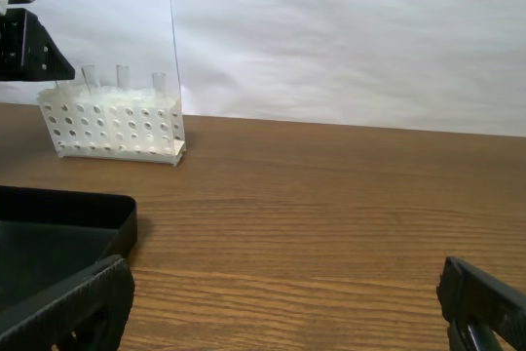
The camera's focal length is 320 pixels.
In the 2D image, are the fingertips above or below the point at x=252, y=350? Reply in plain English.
In the 2D image, the fingertips are above the point at x=252, y=350.
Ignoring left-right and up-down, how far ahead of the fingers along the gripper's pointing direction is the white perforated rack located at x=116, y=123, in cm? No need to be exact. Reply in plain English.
The forward offset of the white perforated rack located at x=116, y=123 from the gripper's fingertips along the approach axis is 32cm.
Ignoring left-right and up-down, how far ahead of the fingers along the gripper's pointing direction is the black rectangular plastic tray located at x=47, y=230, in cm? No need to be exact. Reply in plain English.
The forward offset of the black rectangular plastic tray located at x=47, y=230 from the gripper's fingertips along the approach axis is 16cm.
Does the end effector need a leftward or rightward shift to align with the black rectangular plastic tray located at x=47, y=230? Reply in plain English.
The black rectangular plastic tray located at x=47, y=230 is positioned to the gripper's left.
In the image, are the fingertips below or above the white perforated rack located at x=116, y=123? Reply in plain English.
The fingertips appear below the white perforated rack located at x=116, y=123 in the image.
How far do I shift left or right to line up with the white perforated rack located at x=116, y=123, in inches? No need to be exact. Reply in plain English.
Lining my fingers up with the white perforated rack located at x=116, y=123 takes a sideways move of 10in left.
